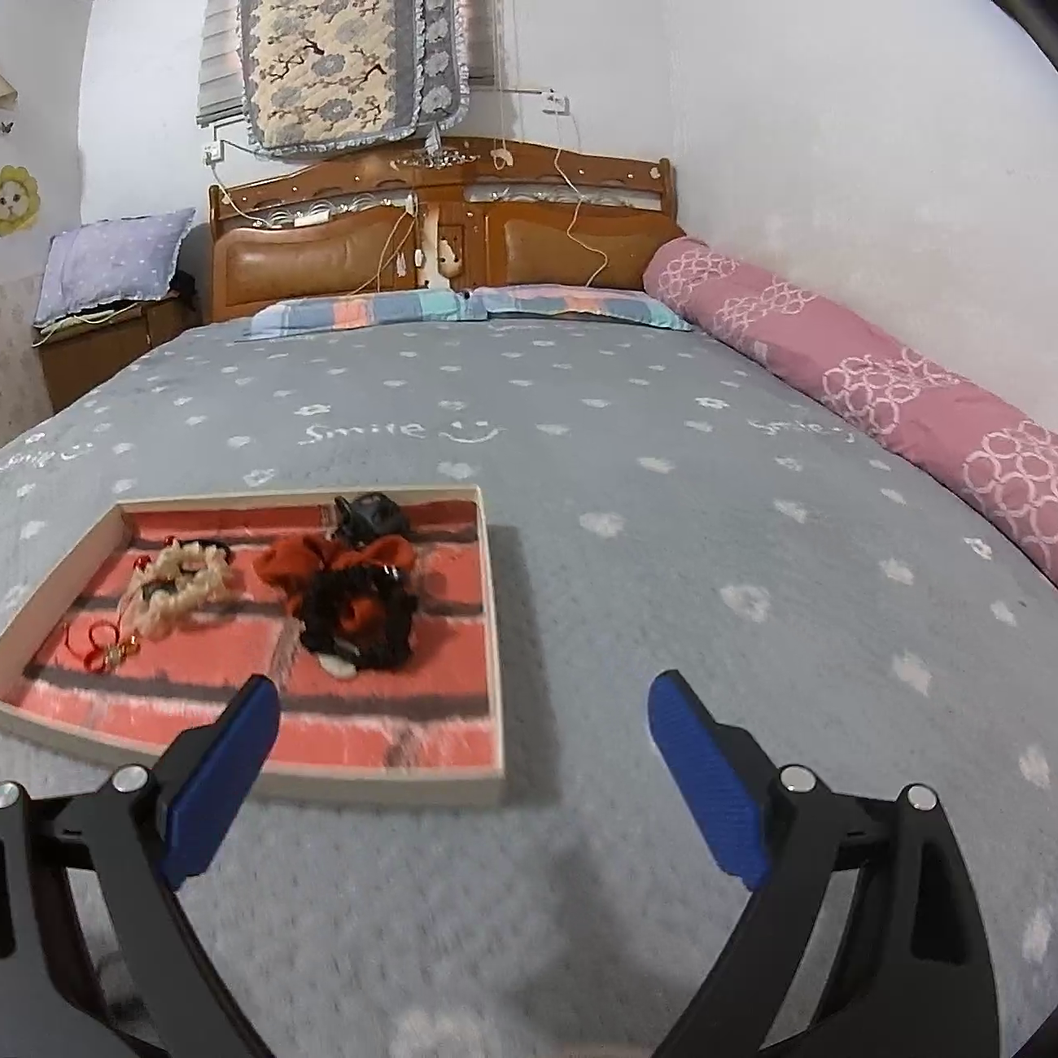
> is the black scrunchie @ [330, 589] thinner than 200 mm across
Yes
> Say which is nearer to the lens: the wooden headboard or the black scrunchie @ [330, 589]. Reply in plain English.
The black scrunchie is closer.
